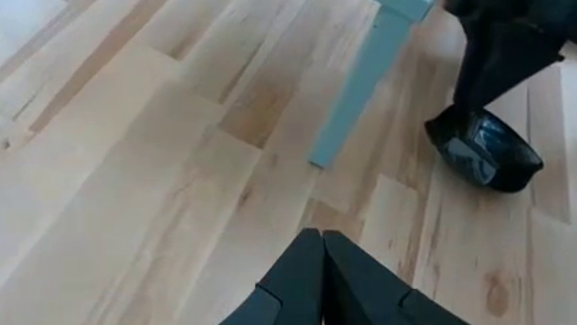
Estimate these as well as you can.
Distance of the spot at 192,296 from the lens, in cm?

26.1

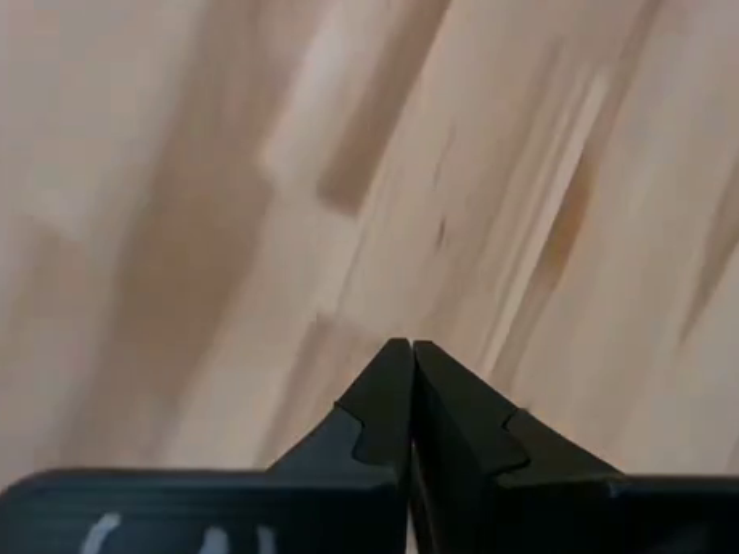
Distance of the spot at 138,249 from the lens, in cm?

18.8

